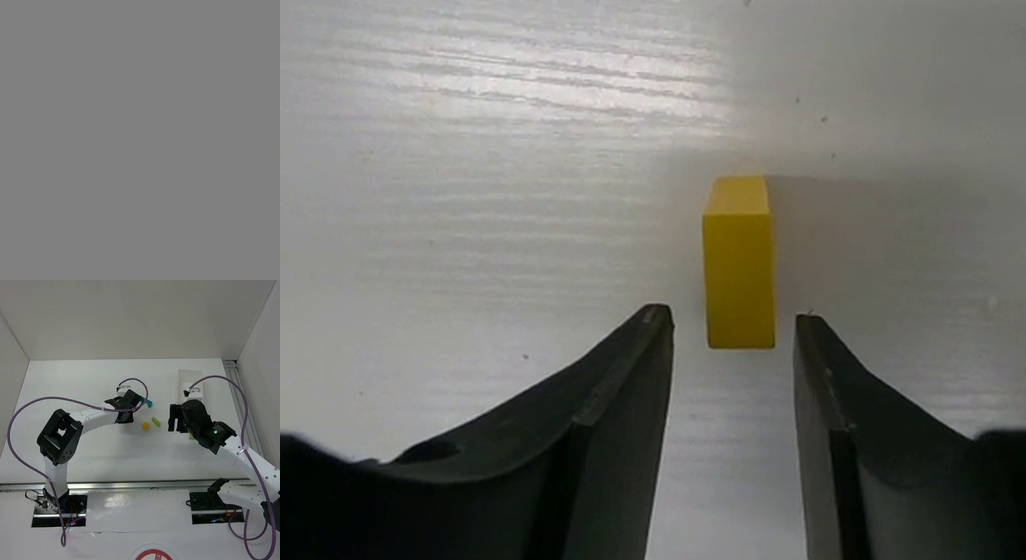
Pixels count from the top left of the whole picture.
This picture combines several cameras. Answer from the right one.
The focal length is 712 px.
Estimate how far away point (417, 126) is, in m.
0.168
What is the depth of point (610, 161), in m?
0.169
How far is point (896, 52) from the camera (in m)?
0.162
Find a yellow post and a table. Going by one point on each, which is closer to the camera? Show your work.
Yellow post: pixel (741, 261), depth ≈ 12.3 cm
Table: pixel (452, 78), depth ≈ 16.5 cm
Depths: 12.3 < 16.5
Closer to the camera: yellow post
